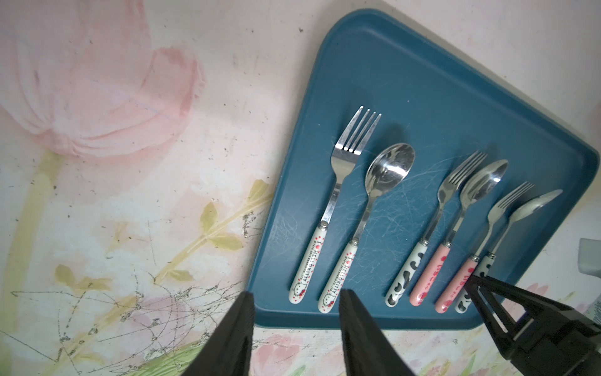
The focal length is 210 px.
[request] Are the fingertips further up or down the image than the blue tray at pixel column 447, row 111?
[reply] The fingertips are further down in the image.
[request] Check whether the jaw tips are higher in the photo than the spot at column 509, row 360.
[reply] Yes.
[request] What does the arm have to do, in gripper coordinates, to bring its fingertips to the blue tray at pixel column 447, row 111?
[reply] You'd move 5.2 in to the right, 2.3 in up and 5.1 in forward.
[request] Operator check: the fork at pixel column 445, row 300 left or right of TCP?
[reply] Right, that's it.
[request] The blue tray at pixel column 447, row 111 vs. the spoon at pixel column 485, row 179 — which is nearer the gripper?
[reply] Nearer: the blue tray
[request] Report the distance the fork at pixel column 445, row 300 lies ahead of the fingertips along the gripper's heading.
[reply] About 4.8 in along the axis.
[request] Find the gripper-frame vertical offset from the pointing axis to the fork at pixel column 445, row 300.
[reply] The up/down move of the end effector in its own frame that lines it up with the fork at pixel column 445, row 300 is 6.6 in down.
